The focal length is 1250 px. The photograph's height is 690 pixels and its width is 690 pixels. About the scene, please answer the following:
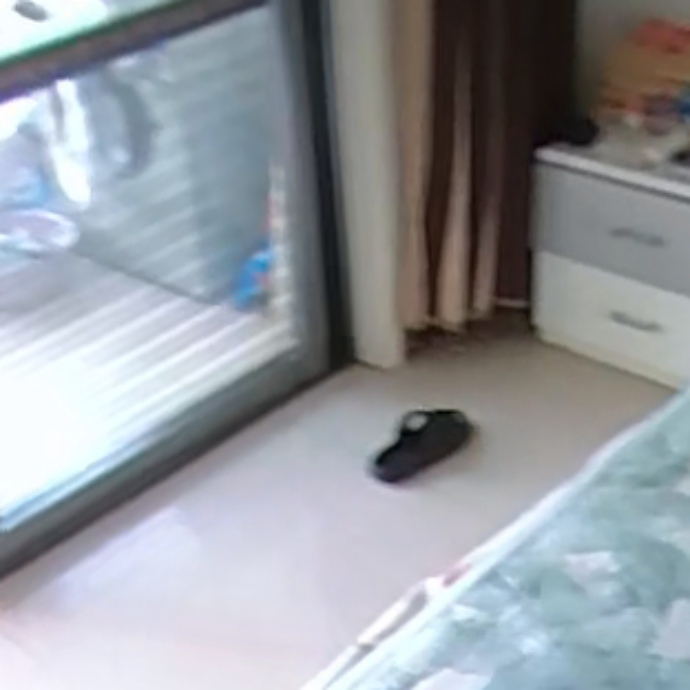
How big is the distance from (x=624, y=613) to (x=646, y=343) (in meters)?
1.241

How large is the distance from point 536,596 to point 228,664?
0.789m

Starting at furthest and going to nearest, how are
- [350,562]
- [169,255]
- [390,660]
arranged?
[169,255]
[350,562]
[390,660]

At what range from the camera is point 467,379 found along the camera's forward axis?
2725 mm

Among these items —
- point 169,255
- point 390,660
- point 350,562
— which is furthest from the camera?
point 169,255

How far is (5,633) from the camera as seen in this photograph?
2.187 metres

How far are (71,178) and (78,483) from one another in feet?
2.515

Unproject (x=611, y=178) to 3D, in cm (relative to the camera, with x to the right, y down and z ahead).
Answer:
(52.0, -32.5, 249.5)

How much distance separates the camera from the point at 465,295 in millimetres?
2785

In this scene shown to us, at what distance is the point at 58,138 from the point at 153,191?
0.332 metres

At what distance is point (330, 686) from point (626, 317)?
1.442 m

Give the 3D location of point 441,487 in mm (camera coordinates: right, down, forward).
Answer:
(192, 286, 2496)

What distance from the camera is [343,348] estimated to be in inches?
108.44

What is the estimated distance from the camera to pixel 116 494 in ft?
8.018

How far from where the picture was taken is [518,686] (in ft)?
4.594

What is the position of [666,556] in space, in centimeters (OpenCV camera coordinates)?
(40.1, 26.4, 156.7)

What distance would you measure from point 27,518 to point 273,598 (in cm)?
50.2

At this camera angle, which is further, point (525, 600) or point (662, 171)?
point (662, 171)

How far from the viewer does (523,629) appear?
1.492m

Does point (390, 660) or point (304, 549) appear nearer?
point (390, 660)

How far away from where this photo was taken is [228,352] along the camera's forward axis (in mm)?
2593

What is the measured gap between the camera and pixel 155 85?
2.621 metres

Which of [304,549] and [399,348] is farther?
[399,348]
